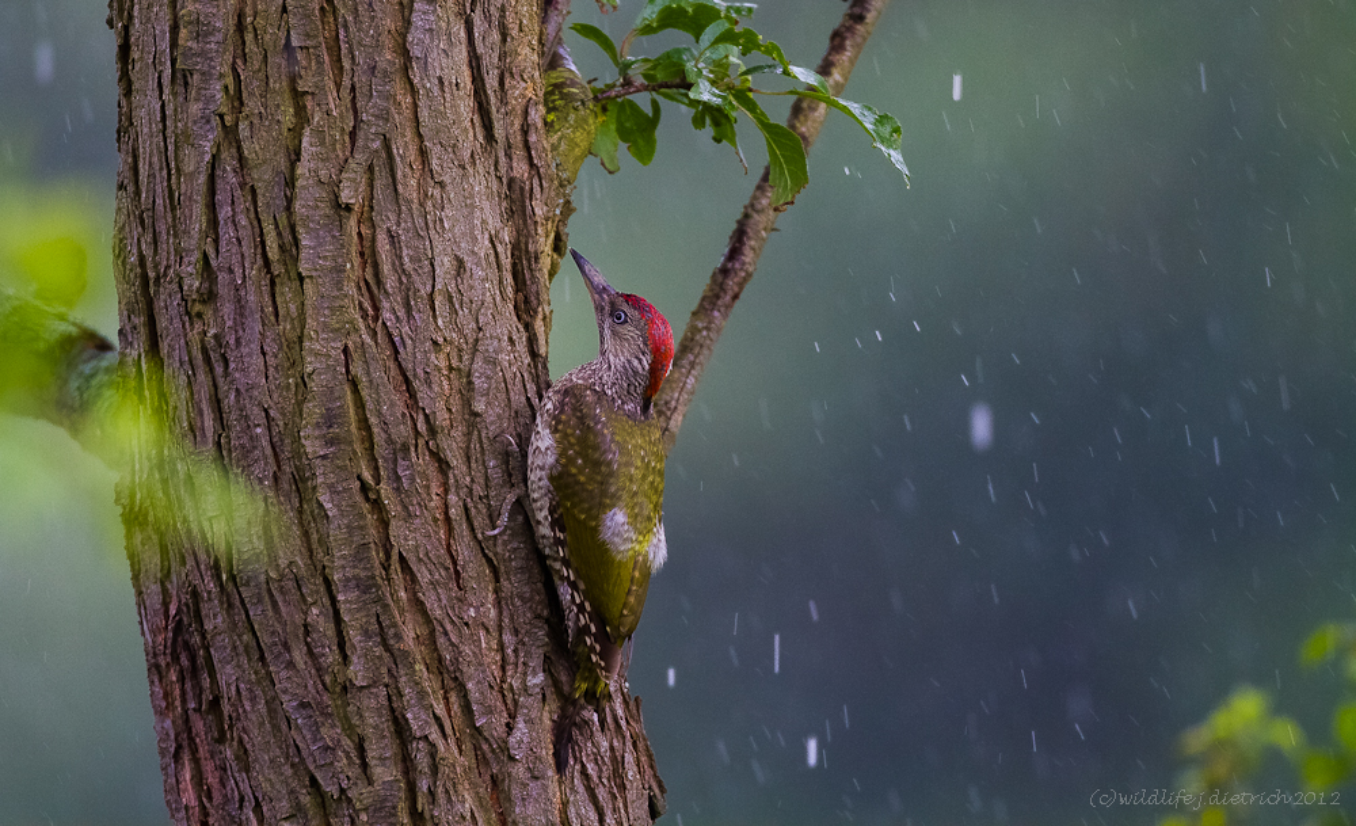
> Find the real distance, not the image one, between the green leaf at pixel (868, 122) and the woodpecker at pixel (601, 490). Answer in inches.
Roughly 11.2 in
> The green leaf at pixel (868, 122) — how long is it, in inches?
Roughly 3.1 in
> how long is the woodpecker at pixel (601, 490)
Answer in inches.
Roughly 12.5 in
